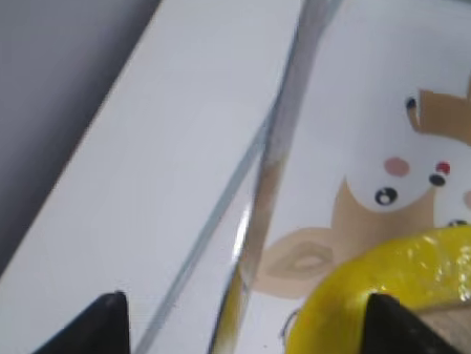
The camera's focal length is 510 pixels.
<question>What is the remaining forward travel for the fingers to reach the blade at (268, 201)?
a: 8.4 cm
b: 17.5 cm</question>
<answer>b</answer>
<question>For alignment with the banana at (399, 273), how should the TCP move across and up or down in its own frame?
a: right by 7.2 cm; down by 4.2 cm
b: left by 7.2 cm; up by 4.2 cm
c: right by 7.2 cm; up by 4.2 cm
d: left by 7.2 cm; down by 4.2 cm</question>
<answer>a</answer>
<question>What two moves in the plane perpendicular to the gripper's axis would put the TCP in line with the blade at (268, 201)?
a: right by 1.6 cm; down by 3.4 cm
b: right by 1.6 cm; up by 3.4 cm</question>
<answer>a</answer>
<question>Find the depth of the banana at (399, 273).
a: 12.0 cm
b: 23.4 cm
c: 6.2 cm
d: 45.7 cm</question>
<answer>b</answer>
